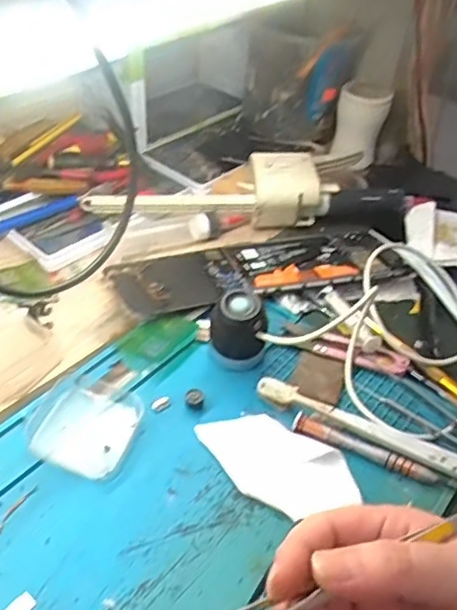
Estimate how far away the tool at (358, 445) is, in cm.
37.3
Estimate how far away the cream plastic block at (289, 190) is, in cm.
55.2
